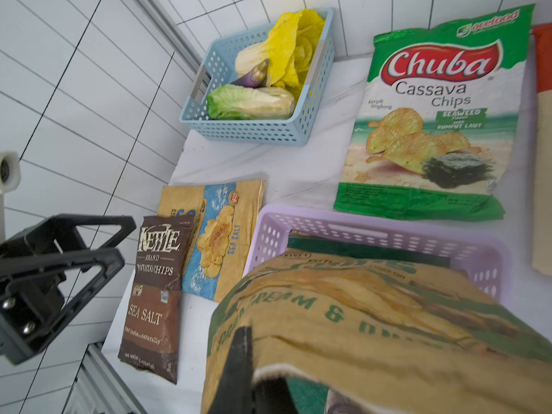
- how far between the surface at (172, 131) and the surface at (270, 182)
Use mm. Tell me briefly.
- ~352 mm
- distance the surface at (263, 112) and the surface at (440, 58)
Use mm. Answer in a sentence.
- They're about 272 mm apart.
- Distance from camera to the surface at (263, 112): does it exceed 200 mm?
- Yes.
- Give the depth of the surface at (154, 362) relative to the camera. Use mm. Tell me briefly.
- Roughly 401 mm from the viewpoint.
